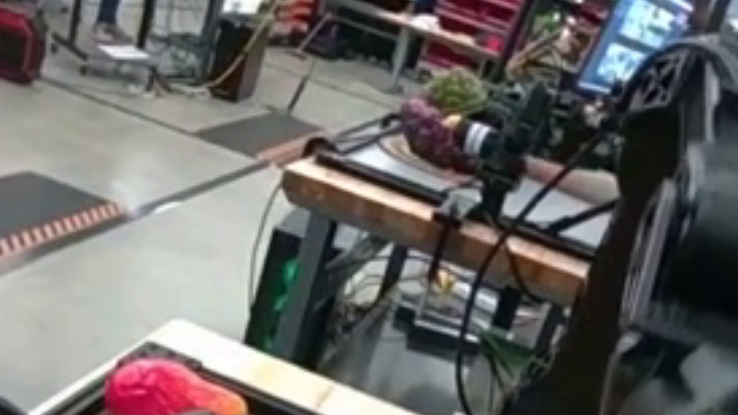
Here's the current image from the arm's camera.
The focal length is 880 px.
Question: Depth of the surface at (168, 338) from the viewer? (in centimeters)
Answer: 89.8 cm

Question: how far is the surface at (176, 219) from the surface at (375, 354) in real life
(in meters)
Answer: 1.388 m

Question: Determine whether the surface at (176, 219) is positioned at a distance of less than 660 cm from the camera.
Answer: yes

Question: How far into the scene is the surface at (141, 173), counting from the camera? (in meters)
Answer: 4.137 m

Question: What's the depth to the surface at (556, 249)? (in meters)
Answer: 1.749 m

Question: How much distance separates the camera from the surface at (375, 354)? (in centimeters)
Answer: 266.6 cm

